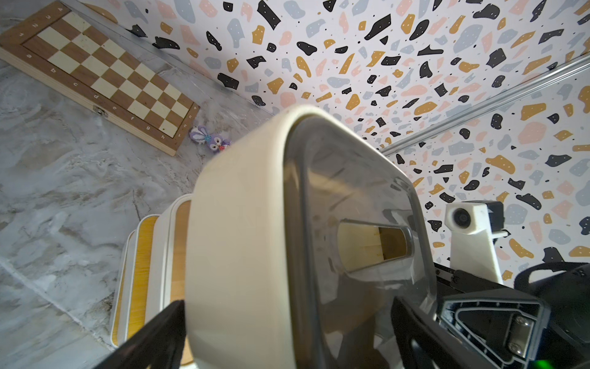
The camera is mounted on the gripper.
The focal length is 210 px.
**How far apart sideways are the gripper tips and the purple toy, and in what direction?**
left: 19.6 centimeters

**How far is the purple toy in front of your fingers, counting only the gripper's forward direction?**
around 38.4 centimeters

